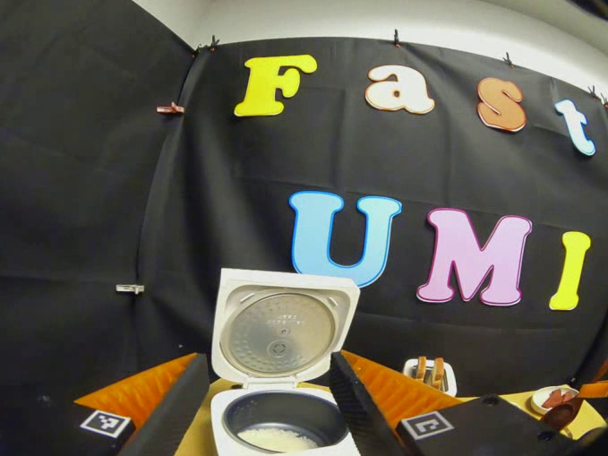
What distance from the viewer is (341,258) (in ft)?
2.710

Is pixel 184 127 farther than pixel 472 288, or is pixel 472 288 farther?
pixel 184 127

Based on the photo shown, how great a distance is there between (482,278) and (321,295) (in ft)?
1.937

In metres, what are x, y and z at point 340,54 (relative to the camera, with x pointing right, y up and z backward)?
(0.167, 0.758, -0.918)

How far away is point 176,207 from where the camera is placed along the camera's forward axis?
3.073 ft

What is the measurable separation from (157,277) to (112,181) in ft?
1.330

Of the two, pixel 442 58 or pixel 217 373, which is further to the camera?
pixel 442 58

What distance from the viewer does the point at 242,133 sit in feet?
3.076

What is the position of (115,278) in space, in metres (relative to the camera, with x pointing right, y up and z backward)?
(-0.610, -0.193, -0.780)

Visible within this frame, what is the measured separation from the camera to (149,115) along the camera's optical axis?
33.97 inches

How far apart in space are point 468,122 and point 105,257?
1.291 meters

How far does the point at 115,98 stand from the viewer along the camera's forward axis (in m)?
0.700

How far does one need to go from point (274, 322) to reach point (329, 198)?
51.3cm

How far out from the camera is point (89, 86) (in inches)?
23.14

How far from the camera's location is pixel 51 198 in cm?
54.5

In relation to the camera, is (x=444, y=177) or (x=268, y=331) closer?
(x=268, y=331)

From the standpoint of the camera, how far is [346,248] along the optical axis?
0.828 metres

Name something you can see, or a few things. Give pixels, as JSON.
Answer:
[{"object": "spoon", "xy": [565, 410]}]
